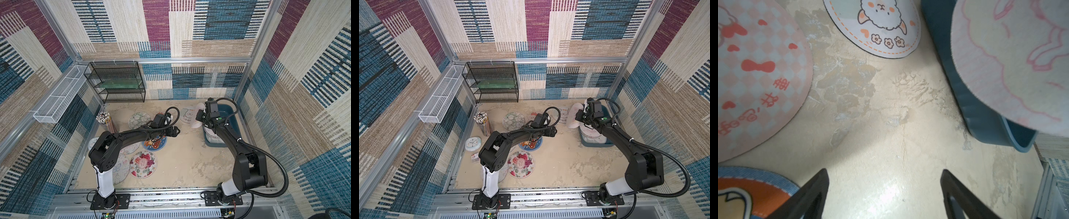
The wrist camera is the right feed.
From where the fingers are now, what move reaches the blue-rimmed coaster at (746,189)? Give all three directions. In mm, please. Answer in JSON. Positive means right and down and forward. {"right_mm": -118, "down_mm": 16, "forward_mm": -1}
